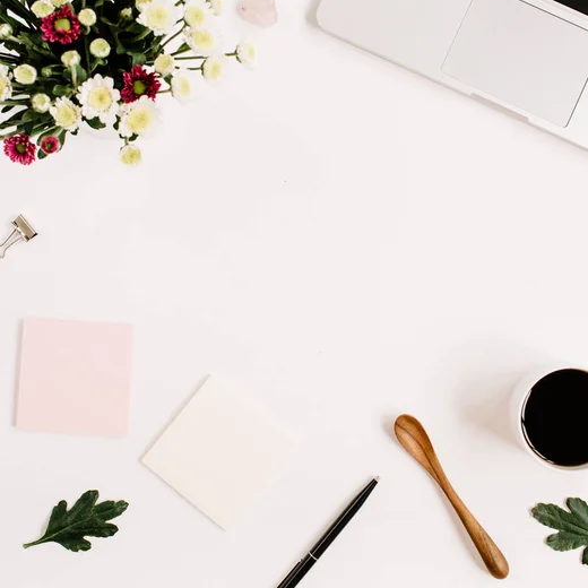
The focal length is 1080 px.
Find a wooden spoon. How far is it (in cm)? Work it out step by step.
Pixel: (435, 470)
Endpoints: (399, 416), (506, 577)
Size in pixels = sqrt((506 - 399)^2 + (577 - 416)^2) = 193 px
Actual size: about 15.2 cm
Depth = focal length * actual size / size in pixels = 1080 * 15.2 / 193 = 85.1 cm
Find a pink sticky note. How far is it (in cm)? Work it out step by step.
Pixel: (75, 378)
Endpoints: (45, 319), (103, 435)
Size in pixels = sqrt((103 - 45)^2 + (435 - 319)^2) = 130 px
Actual size: about 10.2 cm
Depth = focal length * actual size / size in pixels = 1080 * 10.2 / 130 = 84.7 cm
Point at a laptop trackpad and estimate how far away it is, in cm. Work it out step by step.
Pixel: (522, 55)
Endpoints: (460, 27), (585, 84)
Size in pixels = sqrt((585 - 460)^2 + (84 - 27)^2) = 137 px
Actual size: about 10.5 cm
Depth = focal length * actual size / size in pixels = 1080 * 10.5 / 137 = 82.8 cm
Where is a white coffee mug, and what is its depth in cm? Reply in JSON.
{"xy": [528, 446], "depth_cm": 80.8}
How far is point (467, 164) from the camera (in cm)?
85.7
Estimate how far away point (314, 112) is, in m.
0.849
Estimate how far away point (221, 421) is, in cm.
84.8
